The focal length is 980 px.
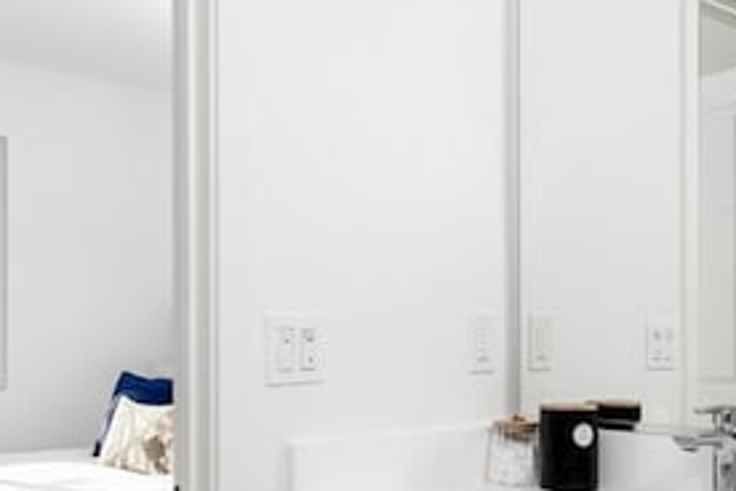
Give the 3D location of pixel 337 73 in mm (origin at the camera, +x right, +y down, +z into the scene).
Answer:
(-52, -284, 1662)

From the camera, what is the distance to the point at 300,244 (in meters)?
1.58

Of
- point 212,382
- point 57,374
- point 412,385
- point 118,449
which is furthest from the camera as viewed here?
point 57,374

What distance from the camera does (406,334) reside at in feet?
5.62

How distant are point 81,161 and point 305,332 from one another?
3.59 metres

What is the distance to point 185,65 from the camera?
1.51 metres

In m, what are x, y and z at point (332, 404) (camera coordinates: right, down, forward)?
(-0.06, 0.26, 1.59)

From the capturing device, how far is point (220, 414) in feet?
4.75

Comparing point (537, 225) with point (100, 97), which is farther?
point (100, 97)

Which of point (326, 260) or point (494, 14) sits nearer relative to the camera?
point (326, 260)

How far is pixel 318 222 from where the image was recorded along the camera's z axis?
161 cm

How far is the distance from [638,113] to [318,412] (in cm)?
82

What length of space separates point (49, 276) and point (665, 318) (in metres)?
3.60

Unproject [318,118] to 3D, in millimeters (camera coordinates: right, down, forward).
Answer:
(-82, -205, 1628)

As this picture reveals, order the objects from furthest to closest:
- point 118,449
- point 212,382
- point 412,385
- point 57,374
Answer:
point 57,374
point 118,449
point 412,385
point 212,382

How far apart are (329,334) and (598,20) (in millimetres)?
807

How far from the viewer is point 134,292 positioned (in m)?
4.99

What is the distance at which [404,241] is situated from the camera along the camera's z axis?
1.72m

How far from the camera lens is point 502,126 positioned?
193cm

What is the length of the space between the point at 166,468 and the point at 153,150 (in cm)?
205

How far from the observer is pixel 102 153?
4.94 m

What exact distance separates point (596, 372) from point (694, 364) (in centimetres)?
20

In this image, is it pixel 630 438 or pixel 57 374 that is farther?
pixel 57 374
